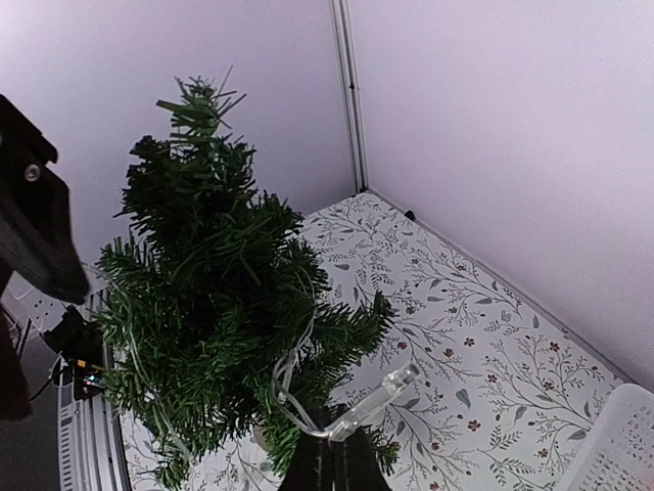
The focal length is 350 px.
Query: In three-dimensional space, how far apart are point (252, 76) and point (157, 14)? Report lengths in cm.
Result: approximately 24.9 cm
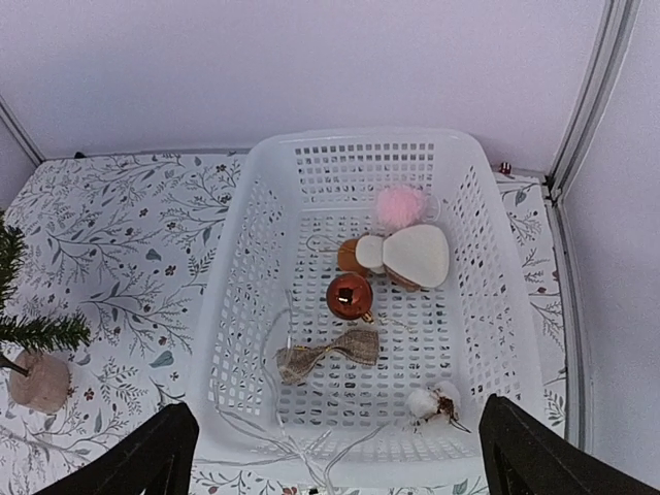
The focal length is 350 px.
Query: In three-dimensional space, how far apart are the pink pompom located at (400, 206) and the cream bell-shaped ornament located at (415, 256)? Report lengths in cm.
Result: approximately 5.9 cm
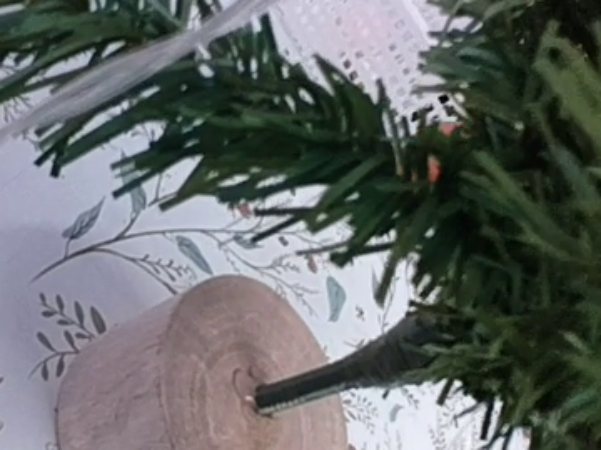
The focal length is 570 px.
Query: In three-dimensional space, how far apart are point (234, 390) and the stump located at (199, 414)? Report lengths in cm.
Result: approximately 1.6 cm
